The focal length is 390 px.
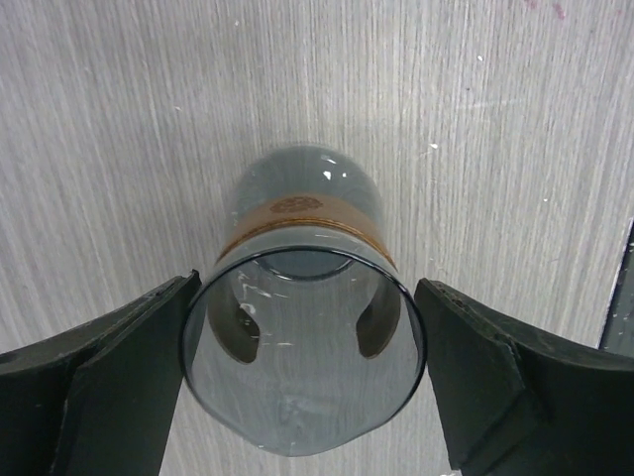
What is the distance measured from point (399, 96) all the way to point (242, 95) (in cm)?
8.4

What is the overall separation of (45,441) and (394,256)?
7.99 inches

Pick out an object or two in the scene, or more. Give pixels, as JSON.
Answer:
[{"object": "glass cup", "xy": [302, 213]}]

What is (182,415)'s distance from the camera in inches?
11.23

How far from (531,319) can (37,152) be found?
0.32 meters

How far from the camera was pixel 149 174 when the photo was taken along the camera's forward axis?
0.22m

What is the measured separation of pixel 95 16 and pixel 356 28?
130 millimetres

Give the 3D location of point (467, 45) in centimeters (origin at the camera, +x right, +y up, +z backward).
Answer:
(7.7, 10.1, -20.0)

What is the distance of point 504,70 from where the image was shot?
205 mm

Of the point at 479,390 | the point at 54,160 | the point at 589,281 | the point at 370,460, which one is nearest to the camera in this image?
the point at 479,390

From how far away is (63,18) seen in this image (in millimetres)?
191

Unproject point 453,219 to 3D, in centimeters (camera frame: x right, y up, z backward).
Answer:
(8.2, 1.2, -23.4)

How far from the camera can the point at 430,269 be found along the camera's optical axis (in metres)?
0.25

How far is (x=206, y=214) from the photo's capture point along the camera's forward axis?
0.23 metres

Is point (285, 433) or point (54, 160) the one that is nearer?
point (285, 433)

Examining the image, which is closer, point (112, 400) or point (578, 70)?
point (112, 400)

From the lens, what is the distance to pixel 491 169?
224mm

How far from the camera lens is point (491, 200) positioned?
231 millimetres
